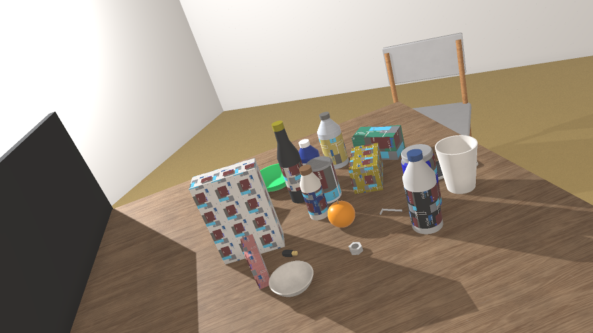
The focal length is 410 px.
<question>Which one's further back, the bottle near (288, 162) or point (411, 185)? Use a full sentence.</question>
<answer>Checking the bottle near (288, 162) against point (411, 185), the farther from the camera turns out to be the bottle near (288, 162).</answer>
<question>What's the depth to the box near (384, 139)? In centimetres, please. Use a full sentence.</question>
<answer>The distance from the camera to the box near (384, 139) is 116.6 cm.</answer>
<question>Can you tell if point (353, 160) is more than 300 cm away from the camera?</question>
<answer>No.</answer>
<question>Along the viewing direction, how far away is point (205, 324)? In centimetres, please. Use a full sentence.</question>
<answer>From the lens, point (205, 324) is about 83.3 cm away.</answer>
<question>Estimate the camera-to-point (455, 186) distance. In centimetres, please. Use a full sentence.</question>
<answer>Point (455, 186) is at a depth of 95.6 cm.</answer>
